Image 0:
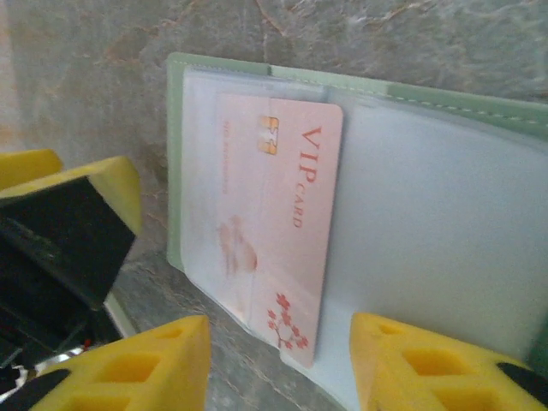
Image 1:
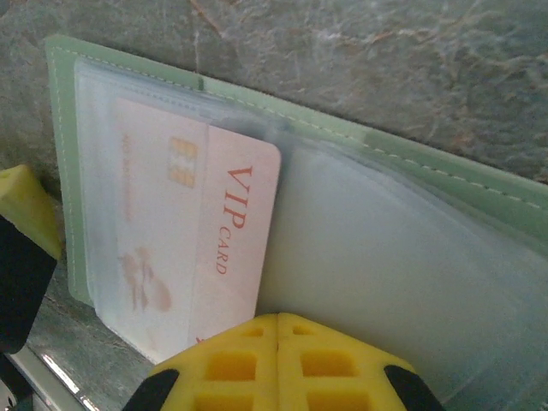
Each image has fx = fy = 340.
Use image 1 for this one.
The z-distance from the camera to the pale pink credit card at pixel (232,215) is 9.1 centimeters.
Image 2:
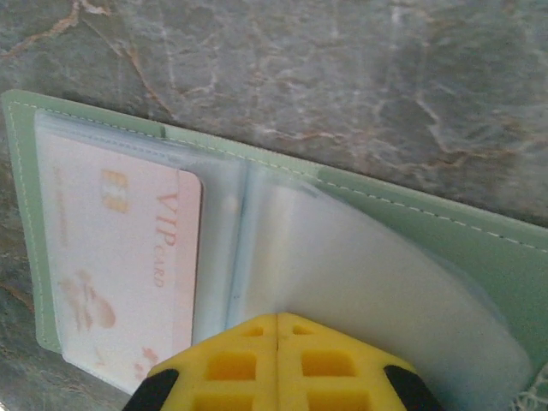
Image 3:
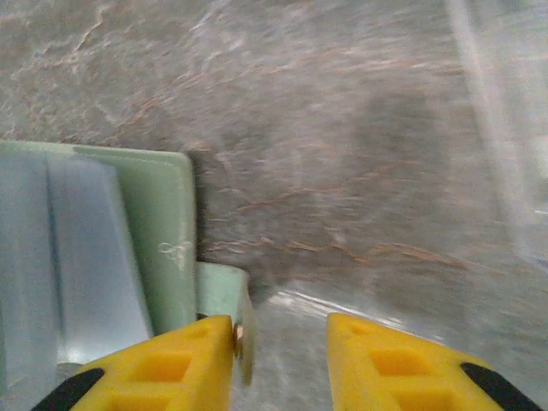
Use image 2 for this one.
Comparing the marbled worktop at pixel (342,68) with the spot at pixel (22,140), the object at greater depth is the spot at pixel (22,140).
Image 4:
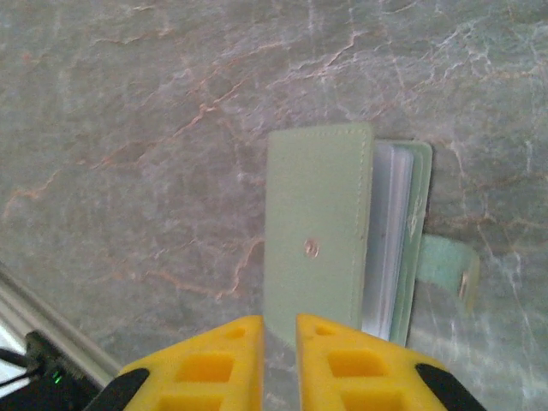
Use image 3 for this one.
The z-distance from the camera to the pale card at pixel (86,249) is 11.3 centimeters.
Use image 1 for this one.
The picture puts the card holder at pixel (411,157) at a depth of 6.7 centimeters.
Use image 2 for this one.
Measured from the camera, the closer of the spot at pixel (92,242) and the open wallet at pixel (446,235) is the open wallet at pixel (446,235).
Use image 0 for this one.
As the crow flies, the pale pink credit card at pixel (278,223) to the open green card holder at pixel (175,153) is 8.0 centimeters.
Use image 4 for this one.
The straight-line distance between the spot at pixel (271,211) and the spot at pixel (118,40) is 19.7 centimeters.
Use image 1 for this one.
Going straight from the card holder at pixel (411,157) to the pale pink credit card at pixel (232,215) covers 4.7 centimeters.
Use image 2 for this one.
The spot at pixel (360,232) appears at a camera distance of 7.7 centimeters.
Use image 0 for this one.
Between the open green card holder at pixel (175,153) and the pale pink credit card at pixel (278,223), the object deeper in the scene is the open green card holder.
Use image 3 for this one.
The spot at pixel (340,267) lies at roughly 11.1 centimeters from the camera.
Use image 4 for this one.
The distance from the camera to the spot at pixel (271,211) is 18.5 centimeters.
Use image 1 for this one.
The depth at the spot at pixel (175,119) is 9.3 centimeters.
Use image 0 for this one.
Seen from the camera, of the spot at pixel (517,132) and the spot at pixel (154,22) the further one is the spot at pixel (154,22).
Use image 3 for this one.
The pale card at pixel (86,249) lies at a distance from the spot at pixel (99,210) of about 1.6 centimeters.
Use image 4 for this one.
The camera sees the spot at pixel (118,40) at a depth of 26.3 centimeters.
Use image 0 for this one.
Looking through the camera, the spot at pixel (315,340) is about 11.7 centimeters away.
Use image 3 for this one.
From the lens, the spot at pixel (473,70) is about 8.9 centimeters away.
